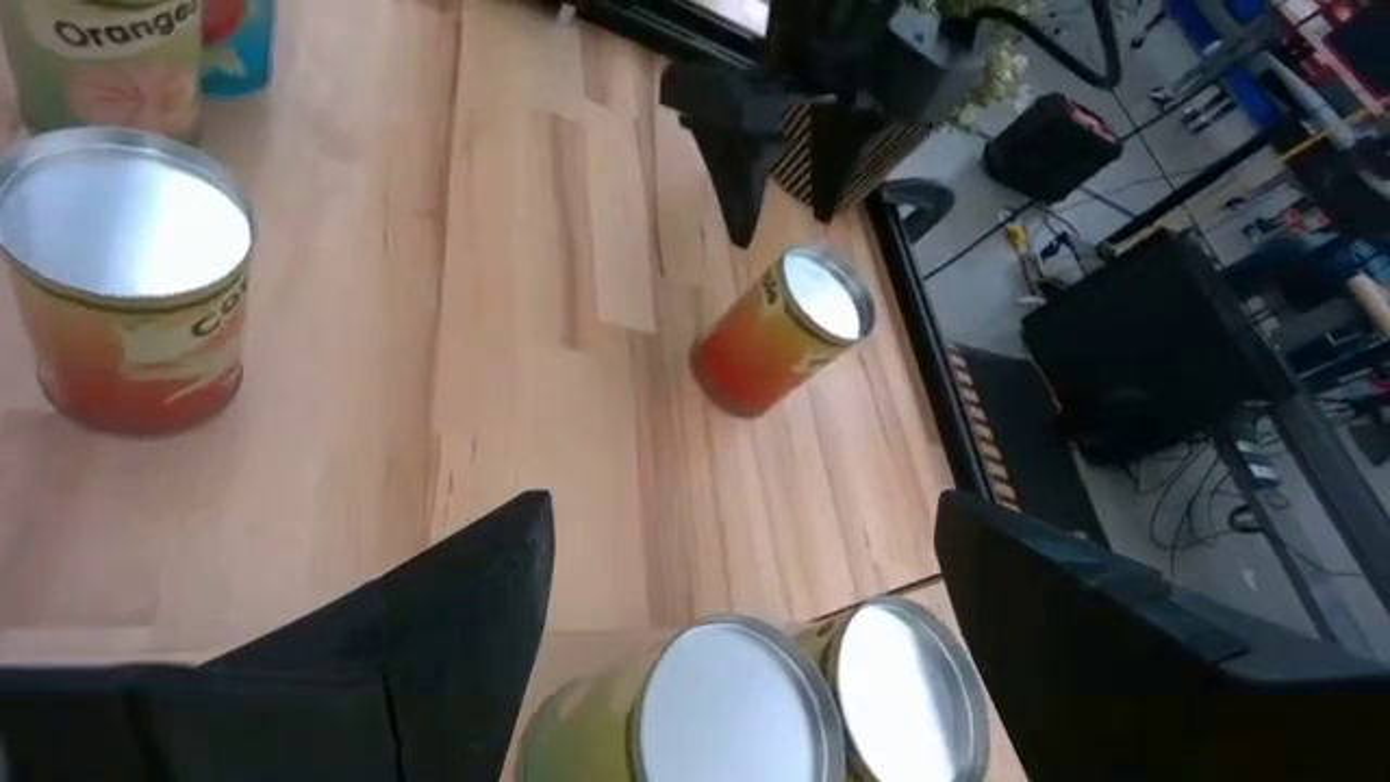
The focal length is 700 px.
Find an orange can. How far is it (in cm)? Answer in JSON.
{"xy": [798, 318], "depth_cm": 38.2}
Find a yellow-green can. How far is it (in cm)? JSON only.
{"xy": [711, 709], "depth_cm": 19.6}
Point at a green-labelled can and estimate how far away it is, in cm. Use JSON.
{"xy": [103, 55], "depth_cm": 27.4}
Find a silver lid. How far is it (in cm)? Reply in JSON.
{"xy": [122, 207], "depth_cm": 22.0}
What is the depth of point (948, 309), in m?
2.477
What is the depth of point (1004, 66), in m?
0.501
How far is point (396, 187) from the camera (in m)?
0.399
